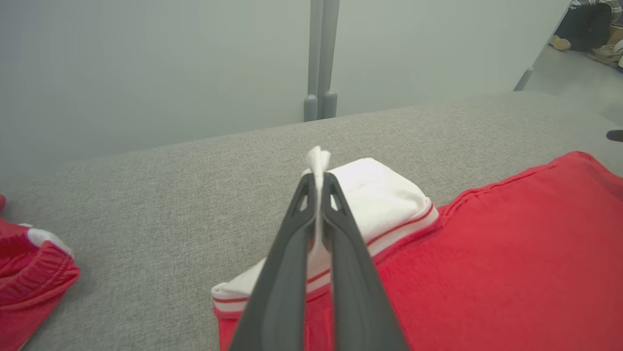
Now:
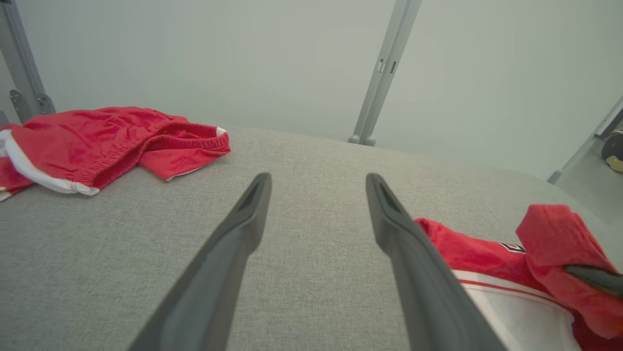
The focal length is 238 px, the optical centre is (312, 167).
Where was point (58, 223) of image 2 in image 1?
out of view
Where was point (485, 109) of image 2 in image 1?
[458, 17]
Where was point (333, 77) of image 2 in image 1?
[255, 22]
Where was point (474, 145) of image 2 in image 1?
[448, 65]
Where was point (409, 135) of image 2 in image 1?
[375, 75]
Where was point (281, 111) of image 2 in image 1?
[198, 93]
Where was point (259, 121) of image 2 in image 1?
[173, 115]
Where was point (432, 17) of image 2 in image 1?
out of view
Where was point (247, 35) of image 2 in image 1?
out of view
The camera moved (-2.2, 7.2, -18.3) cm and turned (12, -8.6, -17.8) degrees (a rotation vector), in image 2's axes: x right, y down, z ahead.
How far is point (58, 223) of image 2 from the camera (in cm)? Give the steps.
Match in image 1: out of view, so can't triangulate
Depth by eye ~ 21.3 cm
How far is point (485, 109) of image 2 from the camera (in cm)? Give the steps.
Match in image 1: (458, 17)
Lens distortion: small
Corrected for the turn = (458, 17) rotated by (-12, 8.6, 17.8) degrees = (530, 122)
Disparity in x = 530 - 485 = 45 px
Pixels from centre = 530 - 312 = 218 px
Depth = (focal length * move right - pixels from centre * move ahead) / disparity = (238 * (-2.2) - 218 * (-18.3)) / 45 = (-523.6 - (-3989.4)) / 45 = 3465.8 / 45 = 77.0 cm
